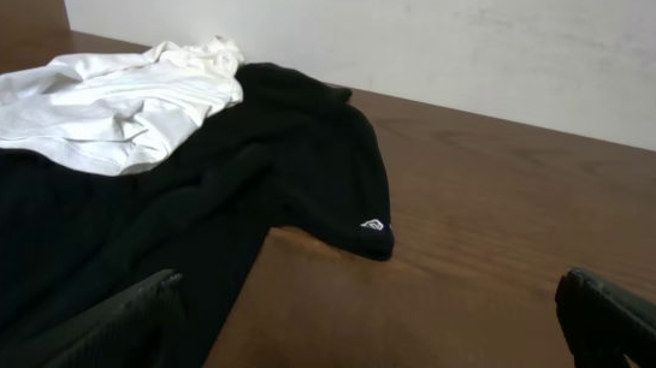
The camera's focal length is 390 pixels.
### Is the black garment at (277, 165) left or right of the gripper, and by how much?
left by 93 mm

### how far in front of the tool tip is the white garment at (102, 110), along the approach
approximately 274 mm

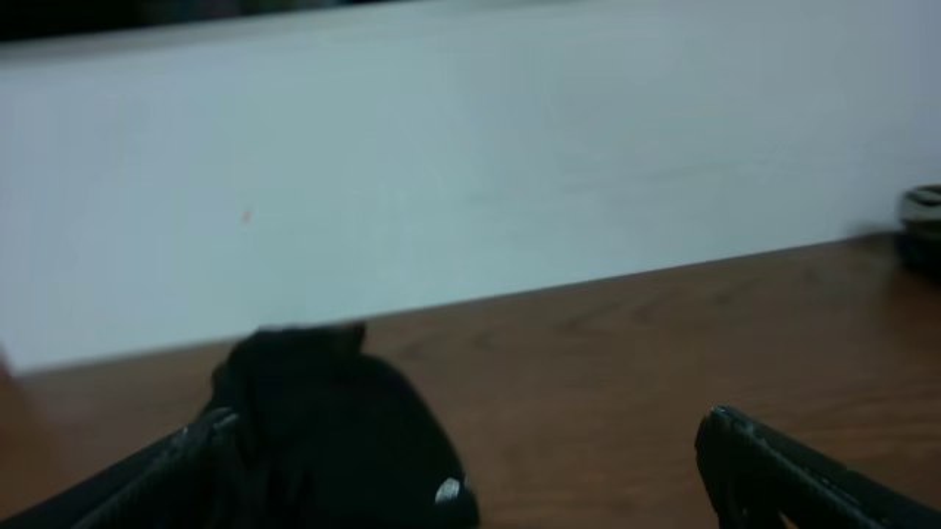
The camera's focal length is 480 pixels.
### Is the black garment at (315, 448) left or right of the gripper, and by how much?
left by 142 mm

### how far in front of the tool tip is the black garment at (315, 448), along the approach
approximately 238 mm

